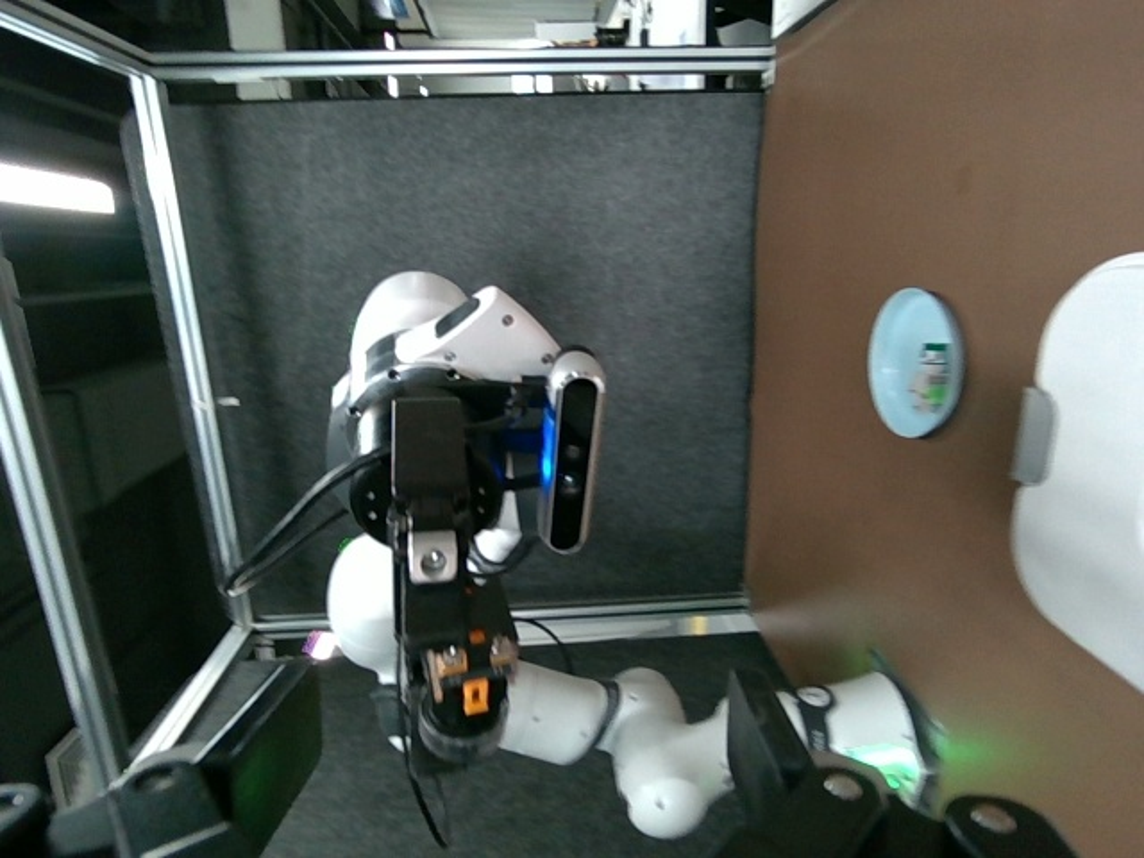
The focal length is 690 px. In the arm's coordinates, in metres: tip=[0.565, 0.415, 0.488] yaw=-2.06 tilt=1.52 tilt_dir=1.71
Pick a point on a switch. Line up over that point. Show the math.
Switch: at (471, 690)
Going straight down, the gripper lands: right of the image
Error right in the image ≈ -0.046 m
Error up in the image ≈ -0.089 m
Image right, in the arm's axes = (cos(yaw), sin(yaw)) = (cos(-2.06), sin(-2.06)) = (-0.470, -0.883)
Image up, in the arm's axes = (-sin(yaw), cos(yaw)) = (0.883, -0.470)
Move = error right × image right + error up × image up = -0.046 × (-0.470, -0.883) + (-0.089) × (0.883, -0.470) = (-0.057, 0.082) m
Target = tip + move = (0.565, 0.415) + (-0.057, 0.082) = (0.508, 0.497) m
Length of the move = √((-0.057)² + 0.082²) = 0.100 m
Lined up to begin with (within 0.02 m)? 0.100 ≥ 0.02, so no
